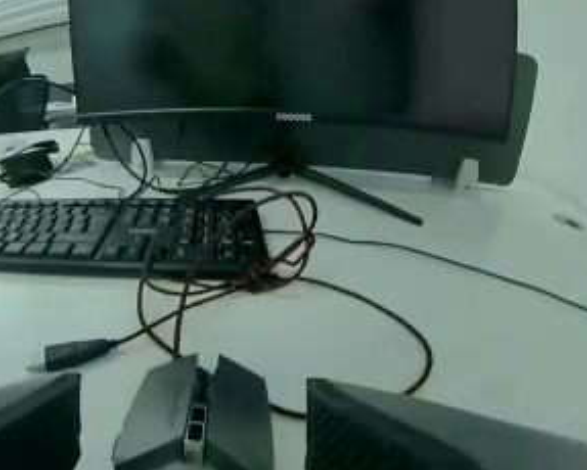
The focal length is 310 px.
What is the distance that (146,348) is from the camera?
17.7cm

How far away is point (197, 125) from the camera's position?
0.500 meters

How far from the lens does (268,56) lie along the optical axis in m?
0.361

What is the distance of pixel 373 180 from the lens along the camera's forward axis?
21.82 inches

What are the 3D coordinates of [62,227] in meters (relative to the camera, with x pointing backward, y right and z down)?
(-0.246, -0.224, -0.008)

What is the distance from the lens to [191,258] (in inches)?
9.75

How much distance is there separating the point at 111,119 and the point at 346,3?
0.347 m

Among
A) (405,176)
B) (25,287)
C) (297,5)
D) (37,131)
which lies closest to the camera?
(25,287)

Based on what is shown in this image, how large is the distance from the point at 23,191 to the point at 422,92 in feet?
2.030

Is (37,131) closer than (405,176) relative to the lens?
No

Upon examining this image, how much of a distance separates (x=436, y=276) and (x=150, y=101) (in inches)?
15.66

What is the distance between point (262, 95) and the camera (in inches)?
14.93

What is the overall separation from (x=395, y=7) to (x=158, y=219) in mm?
386

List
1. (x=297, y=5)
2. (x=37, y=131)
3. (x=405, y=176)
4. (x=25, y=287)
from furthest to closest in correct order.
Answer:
(x=37, y=131) → (x=405, y=176) → (x=297, y=5) → (x=25, y=287)

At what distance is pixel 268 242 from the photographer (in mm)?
325

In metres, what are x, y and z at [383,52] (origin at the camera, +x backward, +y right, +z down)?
(-0.372, 0.124, -0.225)

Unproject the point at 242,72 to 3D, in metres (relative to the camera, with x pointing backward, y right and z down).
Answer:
(-0.365, -0.055, -0.206)

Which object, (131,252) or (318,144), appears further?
(318,144)

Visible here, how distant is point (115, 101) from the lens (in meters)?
0.357

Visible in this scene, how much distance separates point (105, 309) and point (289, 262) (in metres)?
0.166

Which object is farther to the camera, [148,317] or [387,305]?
[387,305]

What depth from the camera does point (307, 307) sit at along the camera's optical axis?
24.2 cm

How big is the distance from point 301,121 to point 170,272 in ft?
0.872
